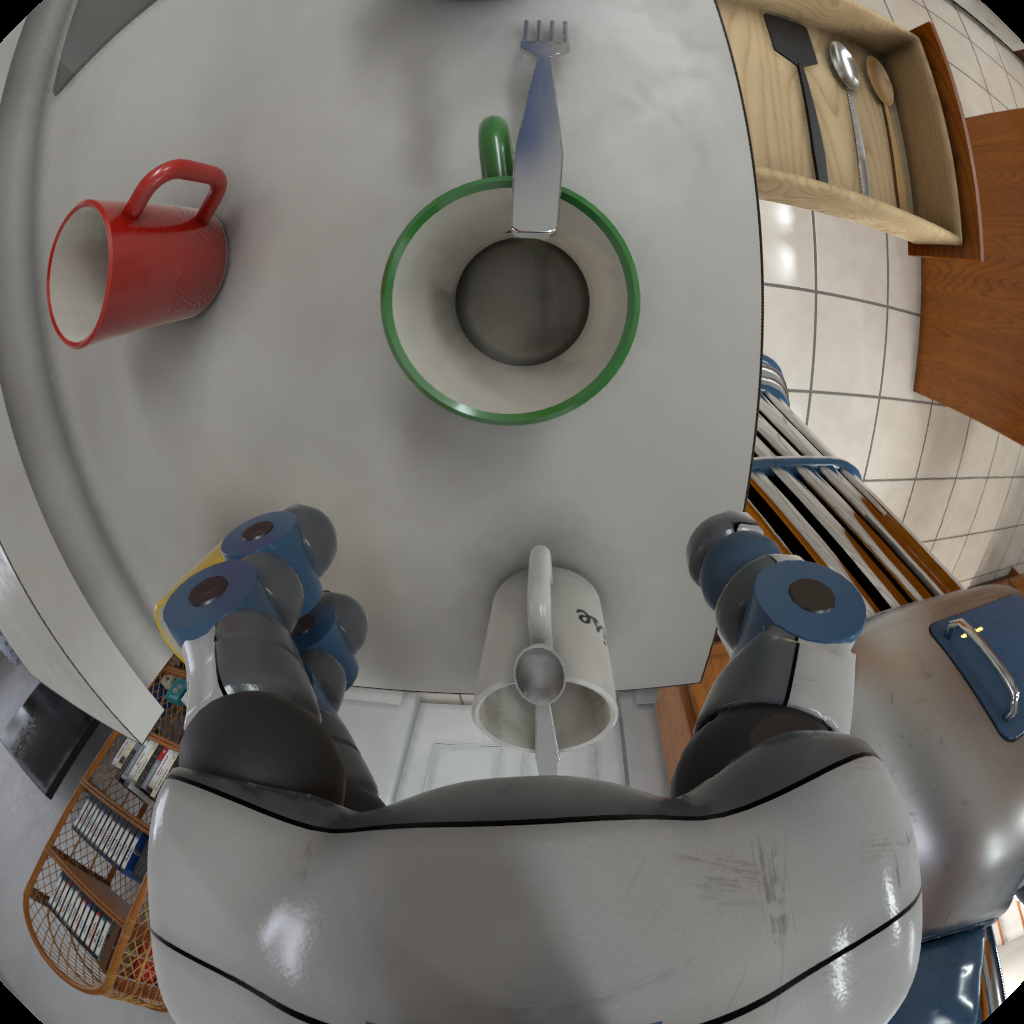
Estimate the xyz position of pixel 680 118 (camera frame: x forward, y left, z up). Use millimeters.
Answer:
(137, -88, 206)

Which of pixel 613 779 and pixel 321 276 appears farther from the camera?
pixel 613 779

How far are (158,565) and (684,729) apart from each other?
134.9 cm

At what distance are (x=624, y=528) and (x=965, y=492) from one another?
2.082 metres

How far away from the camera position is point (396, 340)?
0.397 feet

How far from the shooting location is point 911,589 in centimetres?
29.1

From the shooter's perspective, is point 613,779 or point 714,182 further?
point 613,779

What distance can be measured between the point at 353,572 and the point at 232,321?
7.70 inches

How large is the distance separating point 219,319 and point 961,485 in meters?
2.278

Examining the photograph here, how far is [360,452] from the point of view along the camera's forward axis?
244 millimetres

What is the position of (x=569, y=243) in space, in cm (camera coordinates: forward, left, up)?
(15.2, -2.5, 11.5)

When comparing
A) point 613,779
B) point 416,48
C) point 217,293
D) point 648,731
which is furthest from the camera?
point 648,731

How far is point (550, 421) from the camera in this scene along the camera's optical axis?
227 millimetres

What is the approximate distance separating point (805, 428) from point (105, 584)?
1093 millimetres

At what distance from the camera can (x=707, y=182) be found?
0.154m

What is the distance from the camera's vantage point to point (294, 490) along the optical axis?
261mm

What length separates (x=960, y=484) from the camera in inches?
41.06

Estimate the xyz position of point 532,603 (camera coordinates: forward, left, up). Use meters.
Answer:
(0.192, -0.010, -0.043)

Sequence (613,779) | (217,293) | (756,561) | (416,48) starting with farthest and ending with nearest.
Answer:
(613,779)
(217,293)
(416,48)
(756,561)

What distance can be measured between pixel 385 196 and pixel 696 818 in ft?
0.842

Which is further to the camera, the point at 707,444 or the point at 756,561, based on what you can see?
the point at 707,444

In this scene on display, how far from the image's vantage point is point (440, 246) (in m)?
0.132

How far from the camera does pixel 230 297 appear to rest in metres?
0.197
